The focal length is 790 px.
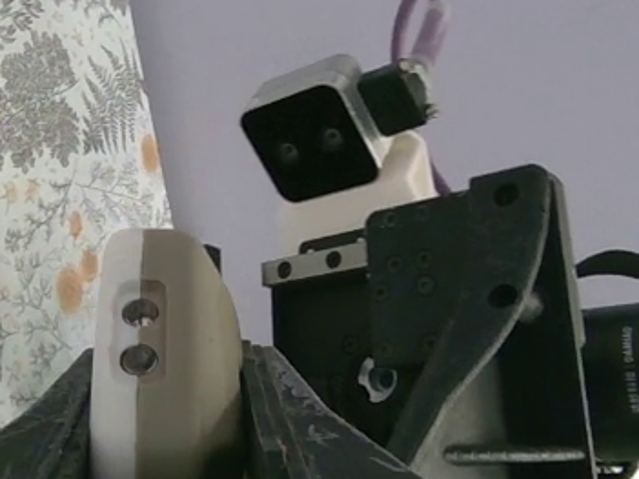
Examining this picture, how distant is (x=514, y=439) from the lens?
0.21 metres

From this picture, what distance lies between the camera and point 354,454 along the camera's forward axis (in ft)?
0.30

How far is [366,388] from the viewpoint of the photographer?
26.0cm

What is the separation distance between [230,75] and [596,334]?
0.57 metres

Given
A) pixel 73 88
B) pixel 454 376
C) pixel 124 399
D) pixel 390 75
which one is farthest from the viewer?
pixel 73 88

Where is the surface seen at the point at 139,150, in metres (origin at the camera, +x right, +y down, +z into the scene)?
(-0.179, -0.088, 0.758)

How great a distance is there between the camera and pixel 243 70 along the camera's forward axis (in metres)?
0.79

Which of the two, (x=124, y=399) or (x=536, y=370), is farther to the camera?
(x=536, y=370)

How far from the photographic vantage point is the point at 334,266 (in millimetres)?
272

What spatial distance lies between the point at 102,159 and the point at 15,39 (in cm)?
15.0

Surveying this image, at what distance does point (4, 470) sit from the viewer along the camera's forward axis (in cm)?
8.1

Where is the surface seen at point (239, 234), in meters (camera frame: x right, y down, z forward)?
(-0.090, -0.006, 0.849)

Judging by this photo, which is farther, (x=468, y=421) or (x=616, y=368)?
(x=616, y=368)

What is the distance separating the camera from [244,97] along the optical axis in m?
0.80

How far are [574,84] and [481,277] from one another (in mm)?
581

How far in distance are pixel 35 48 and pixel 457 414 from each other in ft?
1.65

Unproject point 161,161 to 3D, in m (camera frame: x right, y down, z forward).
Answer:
(-0.173, -0.085, 0.835)

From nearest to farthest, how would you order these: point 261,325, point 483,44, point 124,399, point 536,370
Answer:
point 124,399, point 536,370, point 483,44, point 261,325

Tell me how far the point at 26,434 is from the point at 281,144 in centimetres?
19.1

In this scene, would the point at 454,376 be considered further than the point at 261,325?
No

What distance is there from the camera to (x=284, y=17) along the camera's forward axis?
2.504ft

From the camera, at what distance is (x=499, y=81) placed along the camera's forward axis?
75.1 centimetres

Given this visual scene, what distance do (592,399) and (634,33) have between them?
0.53m
